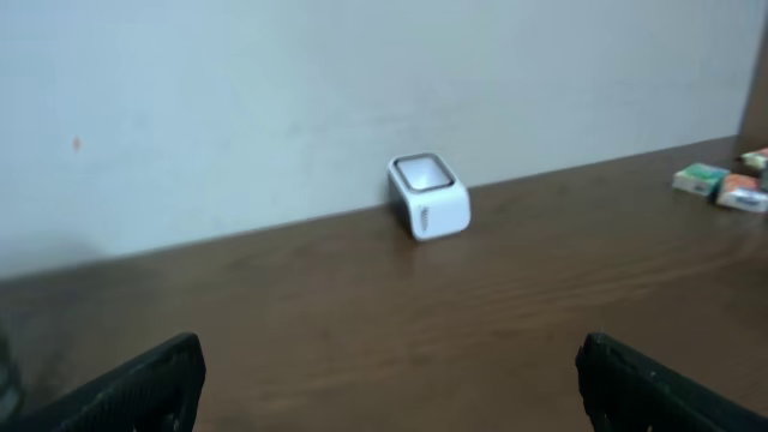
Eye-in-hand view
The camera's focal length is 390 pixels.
Input: How far must the jaws travel forward to reach the level of the scanner (centimeters)? A rough figure will do.
Output: 41cm
Input: How far does the scanner sit to either side of the jaws (centimeters)? A rough figure will do.
Output: 6cm right
